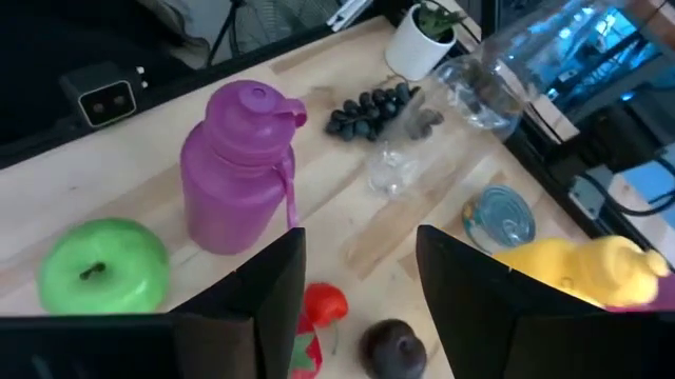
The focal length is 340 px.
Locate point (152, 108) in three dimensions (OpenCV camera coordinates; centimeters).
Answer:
(-18.8, -8.0, 34.9)

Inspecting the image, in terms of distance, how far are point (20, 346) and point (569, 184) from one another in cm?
59.8

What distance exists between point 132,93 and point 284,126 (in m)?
0.214

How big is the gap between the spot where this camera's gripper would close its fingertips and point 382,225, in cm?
28.5

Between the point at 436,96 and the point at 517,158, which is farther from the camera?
the point at 517,158

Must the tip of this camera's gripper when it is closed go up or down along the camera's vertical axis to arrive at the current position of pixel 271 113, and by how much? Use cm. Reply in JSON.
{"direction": "up", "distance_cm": 5.6}

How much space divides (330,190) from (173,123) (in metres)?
0.178

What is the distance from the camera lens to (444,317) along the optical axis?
0.283 ft

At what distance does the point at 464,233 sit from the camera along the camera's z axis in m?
0.429

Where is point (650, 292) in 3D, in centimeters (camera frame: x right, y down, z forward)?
(21.0, 7.0, 22.7)

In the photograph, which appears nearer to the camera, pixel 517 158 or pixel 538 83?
pixel 538 83

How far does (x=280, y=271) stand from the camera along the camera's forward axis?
3.00 inches

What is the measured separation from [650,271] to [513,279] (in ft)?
0.759

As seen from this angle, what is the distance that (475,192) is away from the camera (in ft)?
1.520

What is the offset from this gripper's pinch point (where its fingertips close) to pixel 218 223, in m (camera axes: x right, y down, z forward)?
(-0.092, 0.007, 0.130)

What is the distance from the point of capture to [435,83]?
0.292 m

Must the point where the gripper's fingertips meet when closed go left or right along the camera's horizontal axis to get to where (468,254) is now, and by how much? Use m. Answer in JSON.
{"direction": "right", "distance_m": 0.021}

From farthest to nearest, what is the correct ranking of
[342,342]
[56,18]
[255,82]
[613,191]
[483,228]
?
[613,191], [56,18], [483,228], [342,342], [255,82]

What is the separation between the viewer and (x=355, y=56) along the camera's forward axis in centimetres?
49.3

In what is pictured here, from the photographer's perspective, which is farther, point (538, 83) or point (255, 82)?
point (538, 83)

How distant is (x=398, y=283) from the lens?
14.45 inches

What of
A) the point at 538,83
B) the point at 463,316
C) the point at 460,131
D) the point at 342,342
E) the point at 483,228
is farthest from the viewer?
the point at 483,228

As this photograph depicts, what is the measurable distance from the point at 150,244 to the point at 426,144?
0.247m

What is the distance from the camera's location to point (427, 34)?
1.488ft

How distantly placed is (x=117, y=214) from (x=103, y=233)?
0.079m

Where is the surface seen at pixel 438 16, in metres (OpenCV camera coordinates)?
(0.136, -0.228, 0.455)

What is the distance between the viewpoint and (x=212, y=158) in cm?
19.9
